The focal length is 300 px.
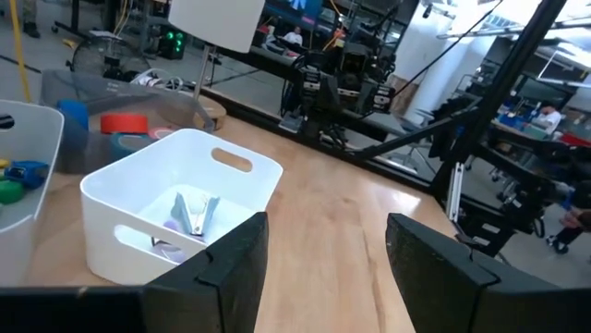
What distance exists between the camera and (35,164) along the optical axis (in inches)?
11.76

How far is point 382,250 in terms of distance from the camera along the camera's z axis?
1.494ft

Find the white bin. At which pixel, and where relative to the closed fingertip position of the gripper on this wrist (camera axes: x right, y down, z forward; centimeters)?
(125, 236), offset (-15.1, 3.5, 13.3)

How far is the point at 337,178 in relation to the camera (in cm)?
63.6

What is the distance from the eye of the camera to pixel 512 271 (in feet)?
0.211

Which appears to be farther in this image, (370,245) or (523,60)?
(523,60)

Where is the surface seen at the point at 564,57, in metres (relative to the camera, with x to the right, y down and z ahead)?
(2.844, -1.195, 3.157)

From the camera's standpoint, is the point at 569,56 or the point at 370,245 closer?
the point at 370,245

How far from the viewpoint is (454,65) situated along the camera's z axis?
3536mm

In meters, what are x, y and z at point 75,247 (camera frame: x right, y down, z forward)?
(-0.202, 0.070, 0.269)

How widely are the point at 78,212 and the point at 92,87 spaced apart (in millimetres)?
253

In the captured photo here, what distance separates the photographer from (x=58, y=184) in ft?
1.079

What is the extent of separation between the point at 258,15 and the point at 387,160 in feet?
1.637

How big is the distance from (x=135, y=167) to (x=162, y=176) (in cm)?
7.1

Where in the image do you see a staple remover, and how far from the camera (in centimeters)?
(195, 214), 33.3 centimeters

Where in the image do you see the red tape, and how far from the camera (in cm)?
[123,123], 41.5 cm

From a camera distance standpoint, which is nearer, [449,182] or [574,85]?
[449,182]

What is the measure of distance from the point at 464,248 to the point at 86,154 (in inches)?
15.63

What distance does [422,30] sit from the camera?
369.0cm

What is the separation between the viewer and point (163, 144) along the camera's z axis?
34.0 centimetres
